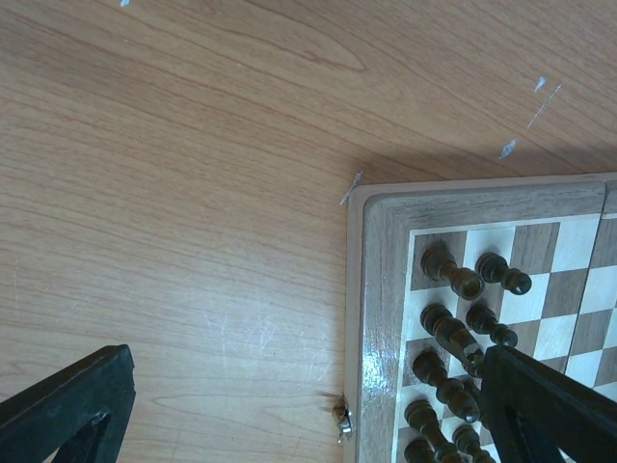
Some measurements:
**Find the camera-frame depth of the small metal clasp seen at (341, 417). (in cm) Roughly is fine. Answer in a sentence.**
The distance from the camera to the small metal clasp seen at (341, 417) is 23 cm.

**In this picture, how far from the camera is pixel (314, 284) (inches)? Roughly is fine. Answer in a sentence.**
Pixel (314, 284) is at a depth of 8 in.

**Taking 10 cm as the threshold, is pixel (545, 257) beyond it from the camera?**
Yes

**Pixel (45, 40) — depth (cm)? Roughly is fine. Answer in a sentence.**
In this image, the depth of pixel (45, 40) is roughly 15 cm.

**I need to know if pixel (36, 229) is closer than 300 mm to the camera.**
Yes

